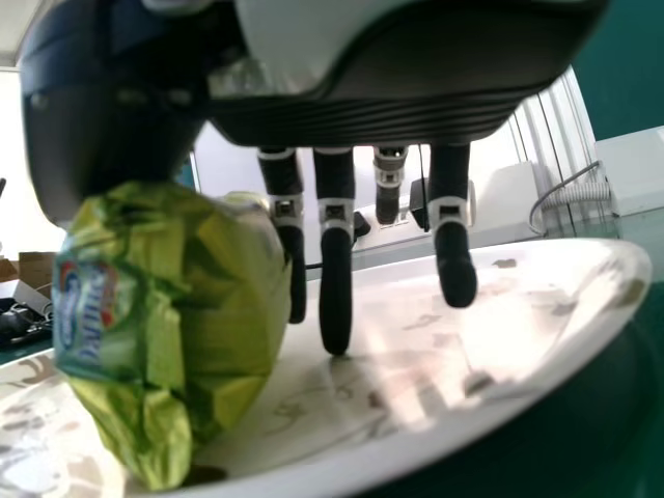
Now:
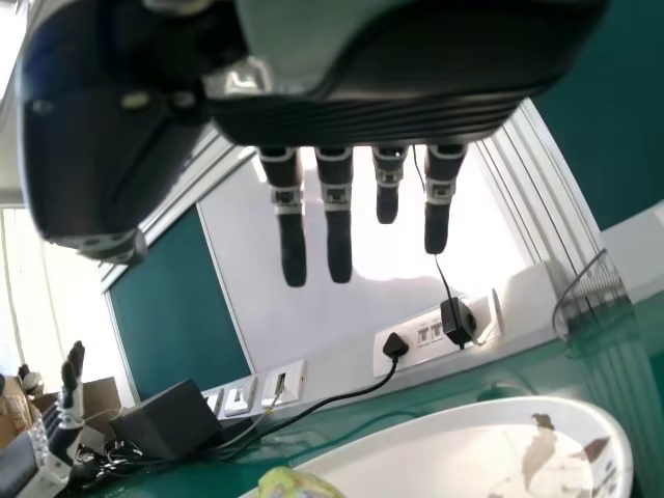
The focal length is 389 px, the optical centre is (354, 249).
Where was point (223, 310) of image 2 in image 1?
[188, 180]
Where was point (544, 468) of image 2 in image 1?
[502, 295]
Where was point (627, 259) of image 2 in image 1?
[621, 171]
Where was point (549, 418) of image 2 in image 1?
[514, 260]
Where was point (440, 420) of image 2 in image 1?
[383, 271]
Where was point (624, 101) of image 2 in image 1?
[641, 18]
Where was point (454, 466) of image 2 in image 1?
[387, 302]
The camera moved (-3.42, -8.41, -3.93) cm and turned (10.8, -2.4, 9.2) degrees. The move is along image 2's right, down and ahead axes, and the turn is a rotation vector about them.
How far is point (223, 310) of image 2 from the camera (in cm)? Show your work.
Same point in image 1: (188, 180)
Lens distortion: too large to triangulate
Depth by eye ≈ 90.6 cm
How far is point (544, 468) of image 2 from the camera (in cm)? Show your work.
Same point in image 1: (502, 295)
Lens distortion: too large to triangulate
Depth by eye ≈ 17.8 cm
